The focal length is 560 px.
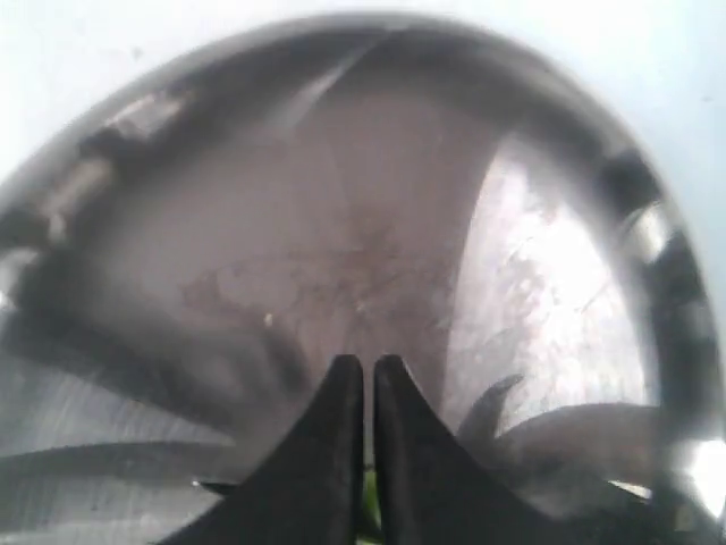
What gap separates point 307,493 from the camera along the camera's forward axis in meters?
0.069

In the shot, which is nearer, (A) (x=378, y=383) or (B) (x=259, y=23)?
(A) (x=378, y=383)

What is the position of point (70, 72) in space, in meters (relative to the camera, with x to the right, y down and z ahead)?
(-0.063, -0.038, 0.123)

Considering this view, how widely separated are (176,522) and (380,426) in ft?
0.213

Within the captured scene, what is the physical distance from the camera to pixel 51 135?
4.70 inches

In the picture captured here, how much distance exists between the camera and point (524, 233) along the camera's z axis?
0.185 metres

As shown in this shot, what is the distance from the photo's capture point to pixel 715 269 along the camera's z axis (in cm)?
24.0

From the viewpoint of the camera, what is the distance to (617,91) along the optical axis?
0.218 m

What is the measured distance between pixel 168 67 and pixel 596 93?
0.156 m

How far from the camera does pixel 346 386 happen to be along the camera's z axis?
3.92 inches

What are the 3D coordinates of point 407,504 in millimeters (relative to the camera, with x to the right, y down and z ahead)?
(6, 31, 67)

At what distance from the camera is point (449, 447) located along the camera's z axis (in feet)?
0.266

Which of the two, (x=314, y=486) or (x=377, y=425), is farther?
(x=377, y=425)

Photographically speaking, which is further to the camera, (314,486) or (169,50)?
(169,50)

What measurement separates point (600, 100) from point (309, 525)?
7.75 inches

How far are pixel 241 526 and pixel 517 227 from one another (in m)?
0.143

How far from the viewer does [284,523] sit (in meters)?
0.062
